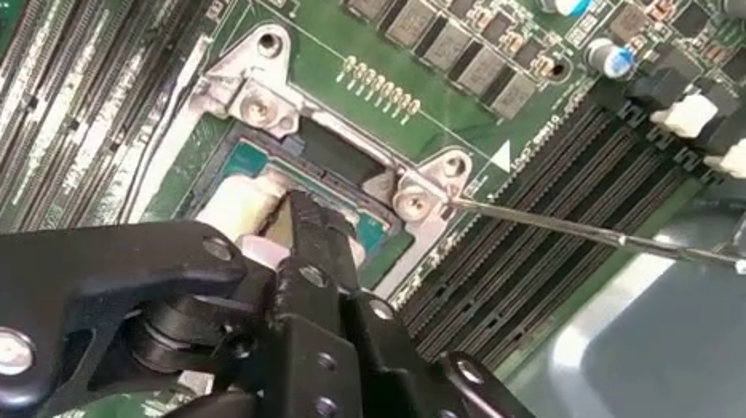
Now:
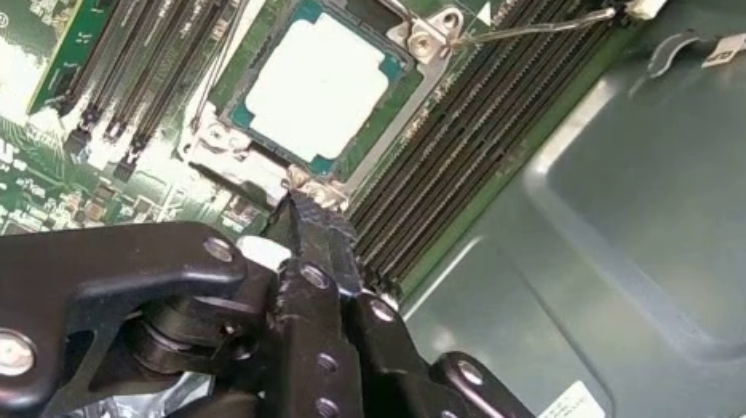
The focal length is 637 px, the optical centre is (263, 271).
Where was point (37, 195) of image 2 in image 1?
out of view
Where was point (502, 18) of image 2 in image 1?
[526, 162]
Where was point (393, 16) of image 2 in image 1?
[372, 163]
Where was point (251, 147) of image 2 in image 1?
hidden
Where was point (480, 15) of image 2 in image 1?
[495, 158]
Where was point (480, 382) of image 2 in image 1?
on the gripper
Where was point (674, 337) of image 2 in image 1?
out of view
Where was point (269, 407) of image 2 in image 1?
on the gripper
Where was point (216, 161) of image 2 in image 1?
hidden
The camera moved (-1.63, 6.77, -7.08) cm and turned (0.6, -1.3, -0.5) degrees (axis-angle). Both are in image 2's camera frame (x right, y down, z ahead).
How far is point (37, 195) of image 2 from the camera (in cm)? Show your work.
Same point in image 1: out of view, so can't triangulate
Depth by eye ≈ 26.3 cm
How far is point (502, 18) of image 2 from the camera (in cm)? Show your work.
Same point in image 1: (526, 162)
Lens distortion: small
With the camera's turn undone = (526, 162) rotated by (-0.6, 1.3, 0.5) degrees = (544, 170)
Shift in y = 170 - 18 = 152 px
Pixels from centre = 170 - 271 = -101 px
Depth = (focal length × move down - pixels from centre × move ahead) / shift = (637 × 6.77 - (-101) × (-7.08)) / 152 = (4312.49 - 715.08) / 152 = 3597.41 / 152 = 23.7 cm
